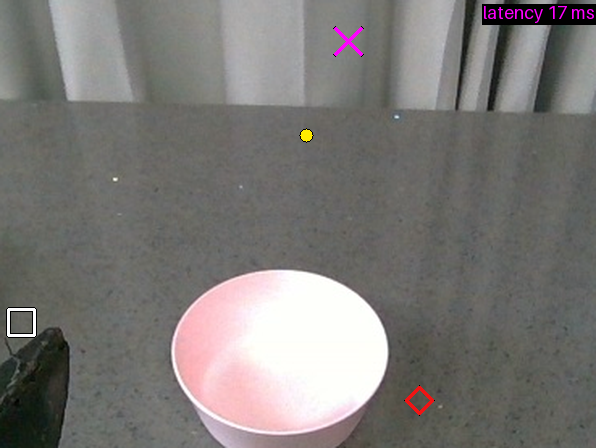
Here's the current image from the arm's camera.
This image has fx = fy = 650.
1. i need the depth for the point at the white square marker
about 431 mm
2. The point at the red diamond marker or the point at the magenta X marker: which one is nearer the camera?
the point at the red diamond marker
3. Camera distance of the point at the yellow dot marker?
about 667 mm
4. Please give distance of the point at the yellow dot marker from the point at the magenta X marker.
about 112 mm
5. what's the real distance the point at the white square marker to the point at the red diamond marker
about 265 mm
